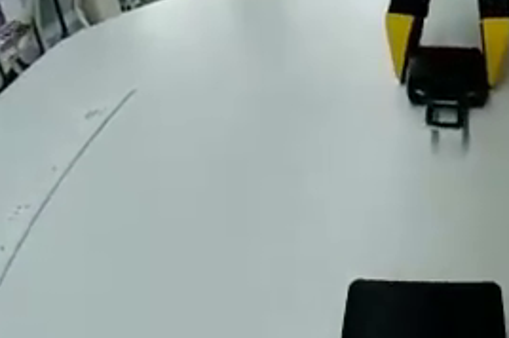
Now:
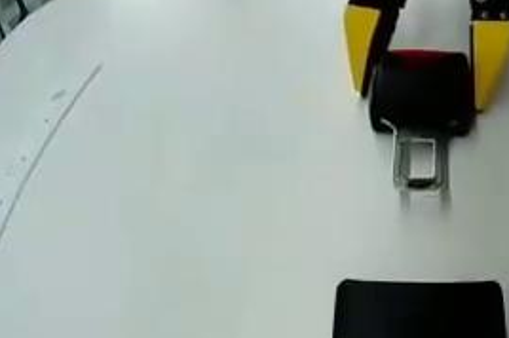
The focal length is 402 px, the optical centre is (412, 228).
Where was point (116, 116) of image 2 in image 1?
[148, 135]
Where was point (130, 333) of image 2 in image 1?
[146, 327]
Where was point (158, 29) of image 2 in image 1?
[190, 60]
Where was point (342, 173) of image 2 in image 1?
[360, 194]
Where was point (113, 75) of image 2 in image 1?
[145, 98]
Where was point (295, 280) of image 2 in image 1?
[310, 286]
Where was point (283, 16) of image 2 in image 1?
[310, 54]
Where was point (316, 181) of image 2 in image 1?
[335, 200]
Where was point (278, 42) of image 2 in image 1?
[304, 77]
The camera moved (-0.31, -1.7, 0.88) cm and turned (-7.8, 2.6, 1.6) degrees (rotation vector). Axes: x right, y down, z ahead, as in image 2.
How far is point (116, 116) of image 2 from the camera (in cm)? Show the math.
In image 1: (148, 135)
Lens distortion: too large to triangulate
Estimated depth ≈ 21.7 cm
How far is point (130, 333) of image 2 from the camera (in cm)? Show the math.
In image 1: (146, 327)
Lens distortion: too large to triangulate
Estimated depth ≈ 13.7 cm
